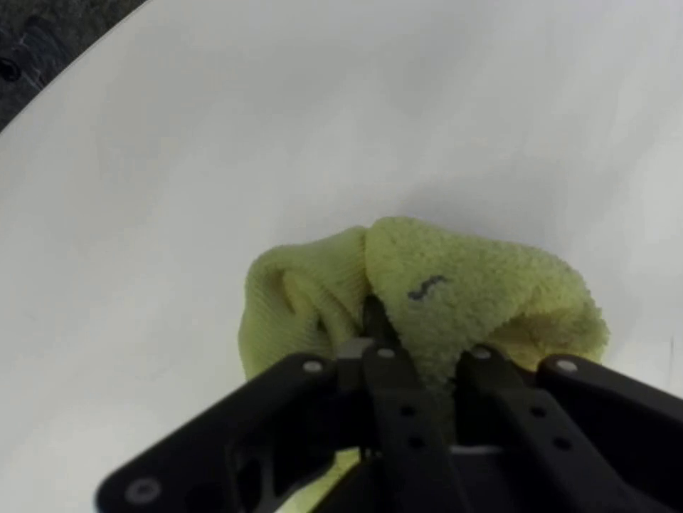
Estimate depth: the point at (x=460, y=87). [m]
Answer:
~0.224 metres
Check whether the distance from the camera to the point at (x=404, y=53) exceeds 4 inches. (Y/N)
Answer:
Y
